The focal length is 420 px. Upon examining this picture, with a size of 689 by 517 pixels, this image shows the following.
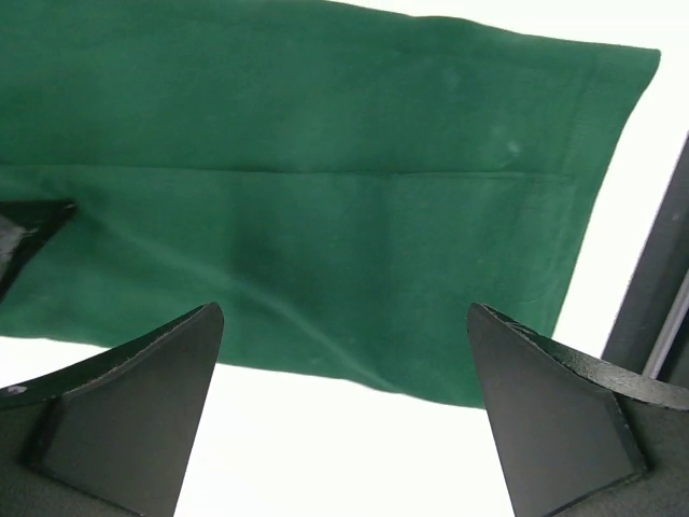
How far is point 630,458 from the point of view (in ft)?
0.204

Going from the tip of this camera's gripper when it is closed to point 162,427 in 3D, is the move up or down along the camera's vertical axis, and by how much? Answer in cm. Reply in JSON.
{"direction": "down", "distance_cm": 2.3}

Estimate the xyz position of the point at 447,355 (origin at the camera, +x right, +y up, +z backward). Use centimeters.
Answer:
(6.1, -5.1, -23.5)

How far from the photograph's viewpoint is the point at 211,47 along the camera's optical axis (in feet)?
0.611

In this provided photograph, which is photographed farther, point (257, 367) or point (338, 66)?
point (257, 367)

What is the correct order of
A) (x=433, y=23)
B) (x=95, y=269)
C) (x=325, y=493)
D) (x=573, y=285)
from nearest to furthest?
(x=433, y=23) → (x=573, y=285) → (x=95, y=269) → (x=325, y=493)

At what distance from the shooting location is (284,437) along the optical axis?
280 millimetres

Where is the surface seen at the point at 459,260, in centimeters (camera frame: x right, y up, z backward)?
(6.0, 0.3, -21.0)

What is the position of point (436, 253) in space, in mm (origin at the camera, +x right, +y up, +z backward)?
(49, 6, -210)

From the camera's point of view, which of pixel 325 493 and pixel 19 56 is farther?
pixel 325 493

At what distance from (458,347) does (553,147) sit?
114 millimetres

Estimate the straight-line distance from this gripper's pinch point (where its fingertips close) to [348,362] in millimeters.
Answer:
108

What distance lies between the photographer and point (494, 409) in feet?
0.398

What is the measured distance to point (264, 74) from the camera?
0.187 m

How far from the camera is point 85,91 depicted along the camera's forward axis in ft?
0.659

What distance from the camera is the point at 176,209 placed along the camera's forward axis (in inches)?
8.64

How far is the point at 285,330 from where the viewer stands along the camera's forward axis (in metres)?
0.247

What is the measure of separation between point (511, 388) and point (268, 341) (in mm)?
169

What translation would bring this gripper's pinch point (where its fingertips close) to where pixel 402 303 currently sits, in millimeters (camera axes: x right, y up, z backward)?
(35, -3, -76)

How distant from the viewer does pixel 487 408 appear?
128 millimetres

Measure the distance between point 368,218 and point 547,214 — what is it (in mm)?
86

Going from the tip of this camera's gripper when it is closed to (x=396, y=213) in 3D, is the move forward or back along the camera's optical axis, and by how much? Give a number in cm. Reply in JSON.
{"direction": "forward", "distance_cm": 5.6}

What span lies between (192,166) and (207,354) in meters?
0.111

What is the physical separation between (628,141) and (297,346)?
0.198m

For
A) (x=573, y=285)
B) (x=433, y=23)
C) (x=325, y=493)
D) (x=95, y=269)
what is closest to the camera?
(x=433, y=23)

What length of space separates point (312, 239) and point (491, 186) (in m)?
0.092
